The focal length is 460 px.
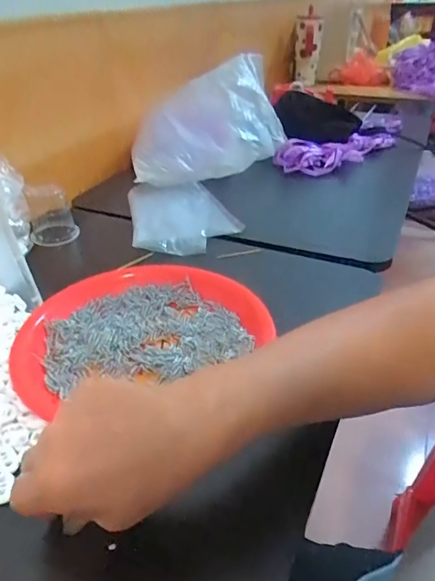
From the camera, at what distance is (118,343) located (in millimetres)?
434

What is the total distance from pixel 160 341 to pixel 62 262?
0.323 meters

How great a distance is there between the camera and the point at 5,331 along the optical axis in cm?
43.2

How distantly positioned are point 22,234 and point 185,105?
35.9 centimetres

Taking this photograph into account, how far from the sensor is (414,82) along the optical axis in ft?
5.262

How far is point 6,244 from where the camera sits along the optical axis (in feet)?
1.425

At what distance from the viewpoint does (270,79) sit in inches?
63.05

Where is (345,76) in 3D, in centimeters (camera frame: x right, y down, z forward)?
(44.0, -73.4, 159.9)

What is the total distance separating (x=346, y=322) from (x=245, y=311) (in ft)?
0.503

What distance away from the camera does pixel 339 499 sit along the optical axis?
46.89 inches

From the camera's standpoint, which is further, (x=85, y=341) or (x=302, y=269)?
(x=302, y=269)

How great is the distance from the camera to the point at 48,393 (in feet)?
1.246

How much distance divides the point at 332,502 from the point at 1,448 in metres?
1.056

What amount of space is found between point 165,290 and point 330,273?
0.212m

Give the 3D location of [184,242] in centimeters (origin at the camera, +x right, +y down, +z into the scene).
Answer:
(-4.4, -6.4, 61.3)

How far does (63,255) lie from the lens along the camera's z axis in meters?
0.691

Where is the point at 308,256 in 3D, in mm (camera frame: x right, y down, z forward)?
(116, -44, 593)

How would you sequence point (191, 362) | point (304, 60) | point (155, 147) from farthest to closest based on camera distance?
point (304, 60)
point (155, 147)
point (191, 362)

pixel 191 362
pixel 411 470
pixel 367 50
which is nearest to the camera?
pixel 191 362

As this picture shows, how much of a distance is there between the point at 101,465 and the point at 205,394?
6.5 centimetres

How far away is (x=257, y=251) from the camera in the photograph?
0.596 m

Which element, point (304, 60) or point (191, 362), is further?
point (304, 60)
